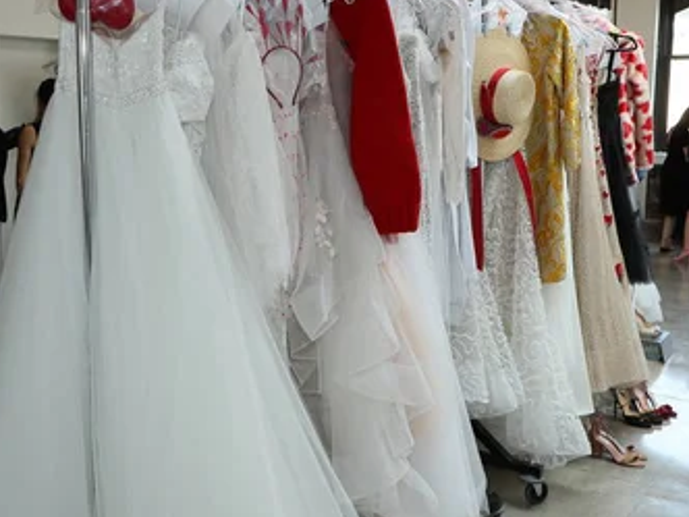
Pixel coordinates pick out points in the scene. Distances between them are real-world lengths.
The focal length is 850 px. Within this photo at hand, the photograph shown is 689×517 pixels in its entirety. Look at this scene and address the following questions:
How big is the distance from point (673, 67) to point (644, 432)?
25.5 ft

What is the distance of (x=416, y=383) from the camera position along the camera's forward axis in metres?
2.25

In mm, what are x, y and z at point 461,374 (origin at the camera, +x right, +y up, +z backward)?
(367, -369, -2784)

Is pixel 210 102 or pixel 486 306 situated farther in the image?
pixel 486 306

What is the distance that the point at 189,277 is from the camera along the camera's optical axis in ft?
5.62

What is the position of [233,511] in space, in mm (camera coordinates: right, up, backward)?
(-221, -501, -1683)

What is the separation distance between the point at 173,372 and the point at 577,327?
6.64 feet

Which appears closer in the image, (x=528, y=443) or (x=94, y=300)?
(x=94, y=300)

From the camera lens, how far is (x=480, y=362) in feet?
9.19

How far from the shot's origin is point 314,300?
7.05ft

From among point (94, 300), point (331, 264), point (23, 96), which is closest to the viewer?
point (94, 300)

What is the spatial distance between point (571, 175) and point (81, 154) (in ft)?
7.09

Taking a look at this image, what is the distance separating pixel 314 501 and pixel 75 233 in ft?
2.55

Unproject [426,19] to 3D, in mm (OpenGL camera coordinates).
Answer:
(245, 727, -2623)

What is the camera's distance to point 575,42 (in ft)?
11.3

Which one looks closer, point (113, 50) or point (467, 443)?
point (113, 50)

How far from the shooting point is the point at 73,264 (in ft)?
5.72

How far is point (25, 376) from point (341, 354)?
80cm

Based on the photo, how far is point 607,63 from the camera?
3.74 m

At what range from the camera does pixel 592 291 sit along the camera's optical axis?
3469 millimetres

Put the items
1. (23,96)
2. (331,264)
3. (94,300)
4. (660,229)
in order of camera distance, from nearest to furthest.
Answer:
(94,300)
(331,264)
(23,96)
(660,229)

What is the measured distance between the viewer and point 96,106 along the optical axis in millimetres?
1760

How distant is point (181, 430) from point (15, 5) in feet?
15.3
